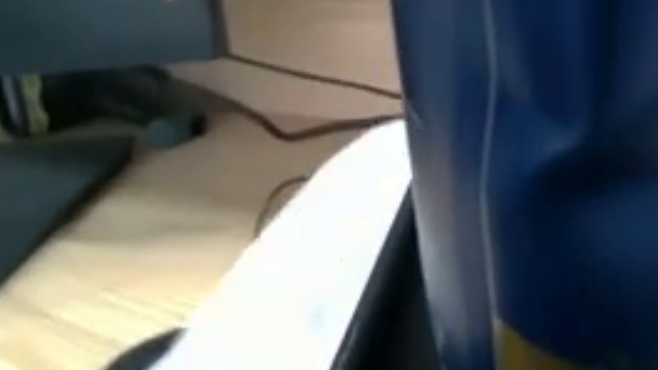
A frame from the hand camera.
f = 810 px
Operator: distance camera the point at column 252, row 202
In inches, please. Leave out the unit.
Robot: 20.6
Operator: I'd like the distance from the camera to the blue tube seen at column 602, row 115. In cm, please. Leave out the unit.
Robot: 5.0
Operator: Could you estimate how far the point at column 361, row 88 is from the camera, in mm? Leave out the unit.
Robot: 555
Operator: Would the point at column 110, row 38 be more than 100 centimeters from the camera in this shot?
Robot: No
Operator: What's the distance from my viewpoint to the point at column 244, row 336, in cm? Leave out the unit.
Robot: 18.9
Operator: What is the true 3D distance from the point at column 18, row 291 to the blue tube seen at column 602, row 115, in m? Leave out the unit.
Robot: 0.480
